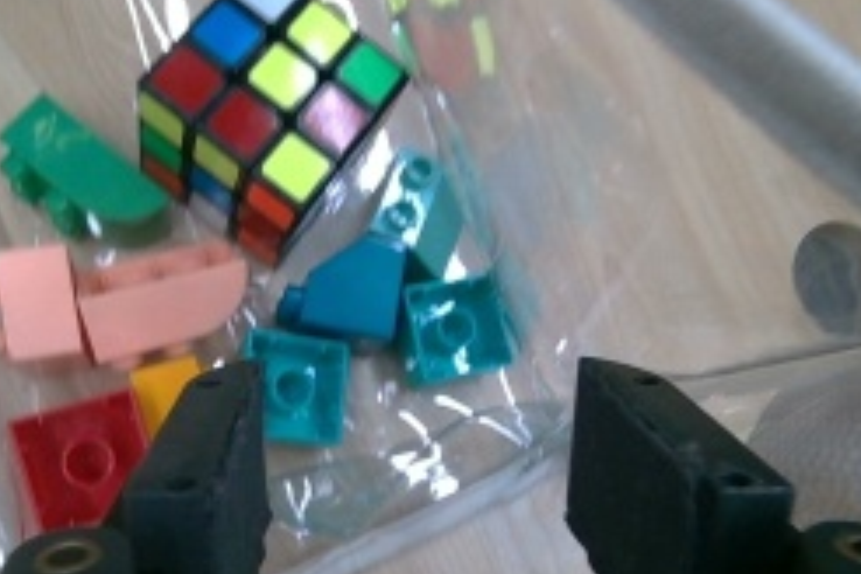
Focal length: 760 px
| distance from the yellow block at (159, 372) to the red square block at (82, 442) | 2.9 centimeters |
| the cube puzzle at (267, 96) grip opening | 5.3 centimeters |
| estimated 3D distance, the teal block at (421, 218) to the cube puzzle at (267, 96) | 6.4 centimeters |
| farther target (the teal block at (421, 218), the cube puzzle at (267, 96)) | The teal block |
